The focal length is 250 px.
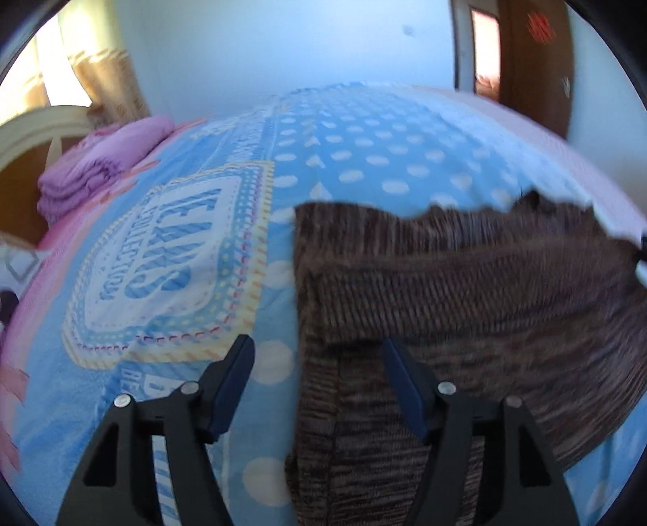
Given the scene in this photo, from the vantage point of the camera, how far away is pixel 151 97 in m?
1.14

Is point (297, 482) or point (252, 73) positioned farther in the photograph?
point (252, 73)

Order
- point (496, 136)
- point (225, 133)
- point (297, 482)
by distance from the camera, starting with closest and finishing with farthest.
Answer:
point (297, 482), point (496, 136), point (225, 133)

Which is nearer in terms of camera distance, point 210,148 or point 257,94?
point 210,148

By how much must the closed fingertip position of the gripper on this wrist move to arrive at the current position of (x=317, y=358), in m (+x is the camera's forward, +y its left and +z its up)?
(-0.001, -0.001, -0.010)

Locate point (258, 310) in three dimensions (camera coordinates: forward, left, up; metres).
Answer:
(0.167, 0.040, -0.024)

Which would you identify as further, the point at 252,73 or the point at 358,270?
the point at 252,73

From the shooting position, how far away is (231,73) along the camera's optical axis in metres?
1.34

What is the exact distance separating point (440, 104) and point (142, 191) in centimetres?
77.4

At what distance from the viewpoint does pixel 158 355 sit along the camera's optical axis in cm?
15.0

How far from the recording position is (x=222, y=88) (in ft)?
4.66

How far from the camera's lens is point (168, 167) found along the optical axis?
0.42 m

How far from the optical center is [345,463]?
0.10 m

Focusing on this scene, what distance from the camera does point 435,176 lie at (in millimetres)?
259

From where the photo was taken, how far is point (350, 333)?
0.14 metres

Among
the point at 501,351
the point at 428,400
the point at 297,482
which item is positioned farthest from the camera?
the point at 501,351

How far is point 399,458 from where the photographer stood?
0.10m

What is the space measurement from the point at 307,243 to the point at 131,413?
0.16 m

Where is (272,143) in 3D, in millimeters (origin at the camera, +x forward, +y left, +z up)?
(381, 76, 228)

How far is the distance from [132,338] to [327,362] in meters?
0.16

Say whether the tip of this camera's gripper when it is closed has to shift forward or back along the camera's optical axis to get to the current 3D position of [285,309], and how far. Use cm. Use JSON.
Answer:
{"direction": "forward", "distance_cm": 3.4}

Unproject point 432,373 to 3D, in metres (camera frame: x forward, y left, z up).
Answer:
(0.079, -0.043, -0.036)

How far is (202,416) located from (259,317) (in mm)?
103

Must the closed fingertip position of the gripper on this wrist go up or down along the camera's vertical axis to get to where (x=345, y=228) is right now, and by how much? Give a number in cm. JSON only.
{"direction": "up", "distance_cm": 7.2}

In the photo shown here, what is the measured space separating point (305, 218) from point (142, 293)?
0.560 ft

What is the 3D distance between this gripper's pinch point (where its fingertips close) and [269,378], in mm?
37

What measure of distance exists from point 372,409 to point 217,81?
216.6 cm
